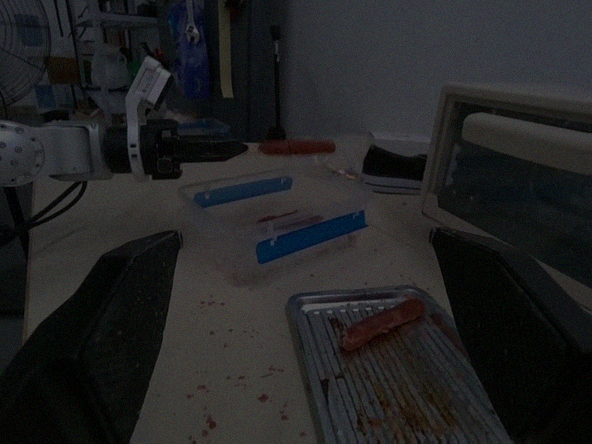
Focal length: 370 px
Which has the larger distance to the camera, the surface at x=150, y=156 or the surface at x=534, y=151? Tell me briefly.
The surface at x=150, y=156 sits farther back.
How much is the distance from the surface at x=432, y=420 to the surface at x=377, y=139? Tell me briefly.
Estimated: 58.4 centimeters.
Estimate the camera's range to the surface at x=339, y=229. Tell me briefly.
Close to 40.7 centimeters.
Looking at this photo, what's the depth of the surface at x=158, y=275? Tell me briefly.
Approximately 8.5 centimeters.
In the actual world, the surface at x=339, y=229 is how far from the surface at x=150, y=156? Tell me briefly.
Straight line: 21.1 centimeters.
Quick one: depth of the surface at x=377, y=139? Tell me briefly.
Somewhere near 73.3 centimeters.
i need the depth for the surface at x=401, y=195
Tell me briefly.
Approximately 62.2 centimeters.
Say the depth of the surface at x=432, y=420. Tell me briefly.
It's roughly 23.3 centimeters from the lens.
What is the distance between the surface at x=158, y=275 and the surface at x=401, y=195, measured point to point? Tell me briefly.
Estimated: 58.4 centimeters.
